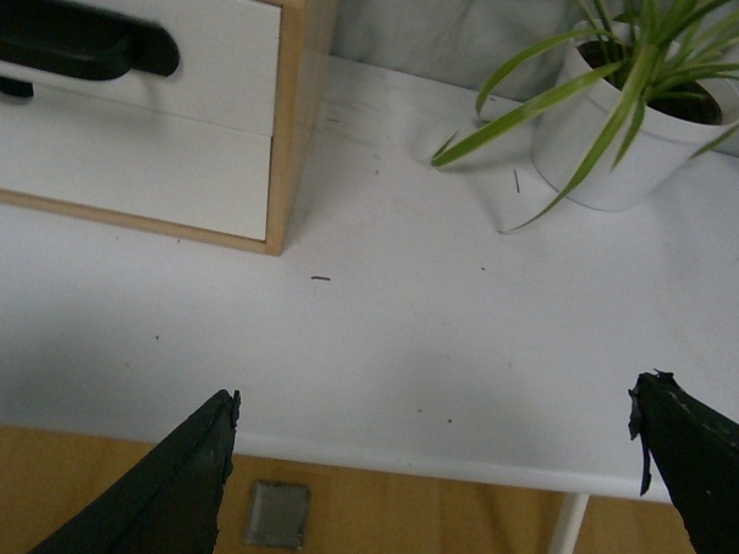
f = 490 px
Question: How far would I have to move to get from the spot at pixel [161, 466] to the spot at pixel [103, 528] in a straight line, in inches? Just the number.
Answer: 0.5

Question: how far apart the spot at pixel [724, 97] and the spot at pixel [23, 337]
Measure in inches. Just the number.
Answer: 25.3

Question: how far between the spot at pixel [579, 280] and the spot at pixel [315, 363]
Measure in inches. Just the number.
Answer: 10.6

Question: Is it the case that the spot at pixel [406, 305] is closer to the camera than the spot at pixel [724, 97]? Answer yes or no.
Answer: yes

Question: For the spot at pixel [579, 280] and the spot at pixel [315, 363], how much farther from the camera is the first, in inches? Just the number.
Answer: 4.3

